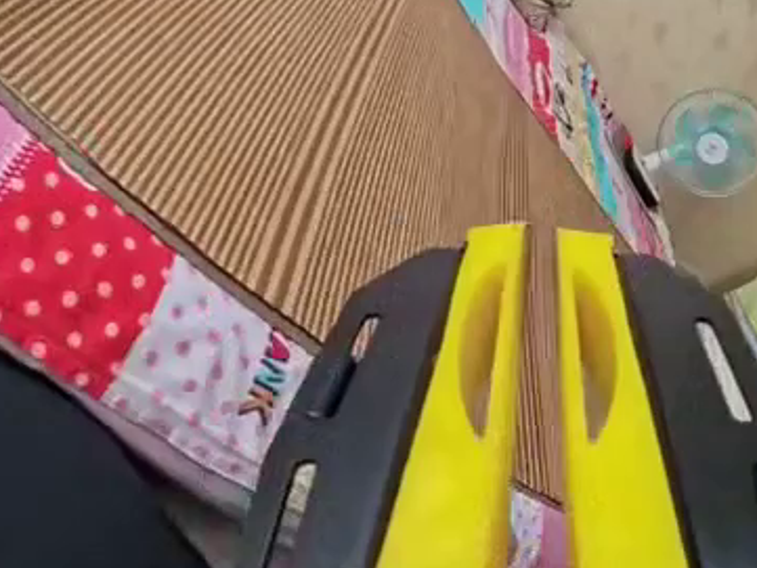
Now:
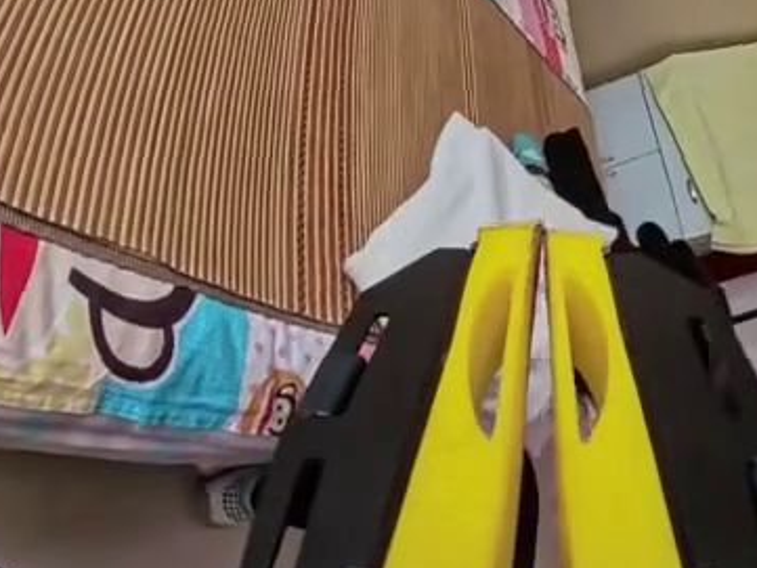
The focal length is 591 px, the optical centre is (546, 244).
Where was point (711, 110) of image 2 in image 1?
out of view
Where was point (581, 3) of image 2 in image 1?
[679, 229]
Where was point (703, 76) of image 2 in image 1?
out of view
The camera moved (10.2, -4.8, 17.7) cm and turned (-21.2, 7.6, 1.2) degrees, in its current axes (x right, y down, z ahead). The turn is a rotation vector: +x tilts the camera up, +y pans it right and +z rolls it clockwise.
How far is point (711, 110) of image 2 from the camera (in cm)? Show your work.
Same point in image 1: out of view, so can't triangulate
Depth by eye ≈ 261.1 cm
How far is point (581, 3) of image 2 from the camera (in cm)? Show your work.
Same point in image 1: (679, 229)
Lens distortion: too large to triangulate
Depth by eye ≈ 237.8 cm
